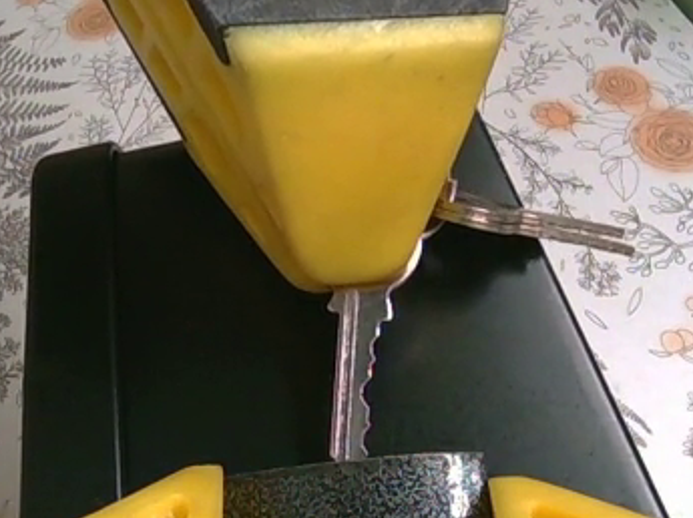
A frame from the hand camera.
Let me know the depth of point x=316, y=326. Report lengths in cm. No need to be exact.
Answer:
Close to 13 cm.
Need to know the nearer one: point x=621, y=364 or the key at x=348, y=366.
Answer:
The key at x=348, y=366 is nearer.
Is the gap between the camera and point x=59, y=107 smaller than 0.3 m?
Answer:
no
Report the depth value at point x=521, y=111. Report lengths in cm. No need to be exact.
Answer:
I'd estimate 38 cm.
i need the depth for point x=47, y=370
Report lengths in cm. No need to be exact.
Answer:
Somewhere near 13 cm.
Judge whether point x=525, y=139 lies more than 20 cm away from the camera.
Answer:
yes
